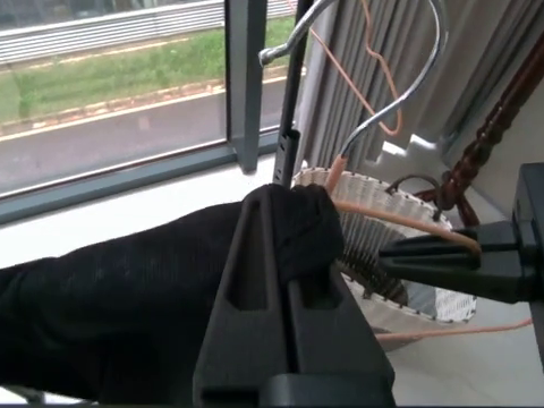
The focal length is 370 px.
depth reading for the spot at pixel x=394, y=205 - 104.5 centimetres
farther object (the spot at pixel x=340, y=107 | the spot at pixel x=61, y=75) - the spot at pixel x=340, y=107
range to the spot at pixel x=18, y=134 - 121.1 centimetres
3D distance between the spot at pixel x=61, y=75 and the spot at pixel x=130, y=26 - 27.7 centimetres
